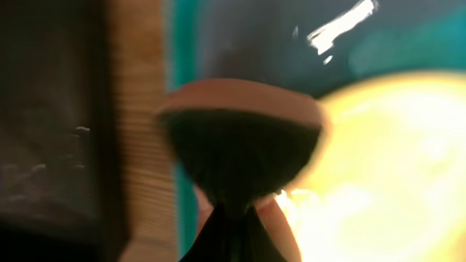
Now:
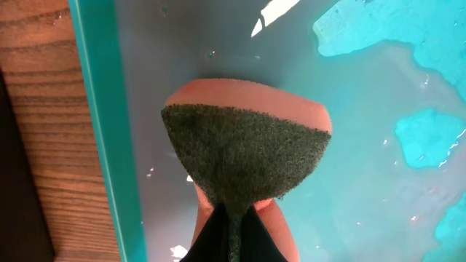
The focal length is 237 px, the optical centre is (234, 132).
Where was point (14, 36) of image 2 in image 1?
[130, 69]
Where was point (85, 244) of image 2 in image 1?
[152, 233]
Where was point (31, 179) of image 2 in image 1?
[123, 172]
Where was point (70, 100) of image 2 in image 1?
[157, 114]
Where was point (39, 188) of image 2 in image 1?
[127, 181]
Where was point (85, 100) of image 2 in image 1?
hidden
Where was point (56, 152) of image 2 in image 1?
[142, 153]
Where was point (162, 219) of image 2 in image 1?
hidden
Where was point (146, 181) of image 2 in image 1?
hidden
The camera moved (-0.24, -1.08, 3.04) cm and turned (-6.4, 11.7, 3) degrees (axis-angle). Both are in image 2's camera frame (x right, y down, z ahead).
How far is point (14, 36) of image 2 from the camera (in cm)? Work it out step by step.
Same point in image 1: (130, 69)
Lens distortion: small
Without the rotation = (130, 69) rotated by (6.4, -11.7, -3) degrees = (55, 37)
Shift in x = 55 - 14 = 41 px
Pixels from centre = 55 - 234 = -179 px
Depth = (focal length * move right - pixels from centre * move ahead) / shift = (237 * (-0.24) - (-179) * 3.04) / 41 = (-56.88 - (-544.16)) / 41 = 487.28 / 41 = 11.9 cm
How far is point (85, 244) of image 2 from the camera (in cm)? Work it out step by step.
Same point in image 1: (152, 233)
Lens distortion: small
Without the rotation = (152, 233) rotated by (6.4, -11.7, -3) degrees = (103, 216)
Shift in y = 216 - 244 = -28 px
Pixels from centre = 216 - 132 = 84 px
Depth = (focal length * move down - pixels from centre * move ahead) / shift = (237 * (-1.08) - 84 * 3.04) / (-28) = (-255.96 - 255.36) / (-28) = -511.32 / (-28) = 18.3 cm
